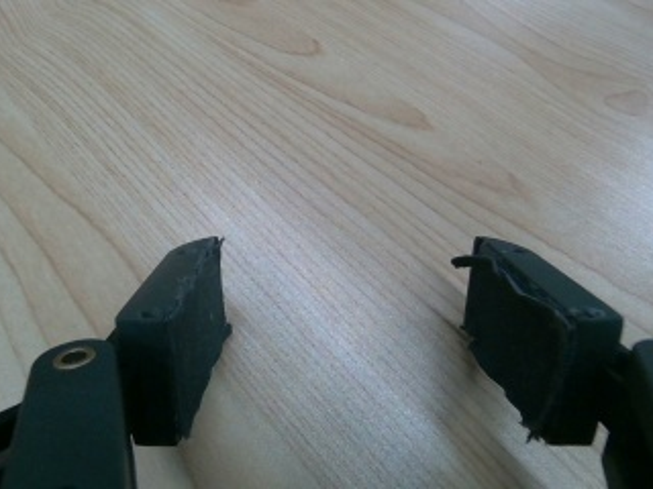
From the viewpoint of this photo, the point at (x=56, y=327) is 10.5 cm away.
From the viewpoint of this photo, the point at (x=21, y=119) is 14.0 cm away.
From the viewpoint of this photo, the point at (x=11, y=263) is 11.3 cm away.
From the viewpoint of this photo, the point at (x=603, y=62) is 16.1 cm away.
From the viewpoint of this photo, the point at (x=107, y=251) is 11.6 cm away.
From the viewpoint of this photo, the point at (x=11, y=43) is 15.9 cm away.
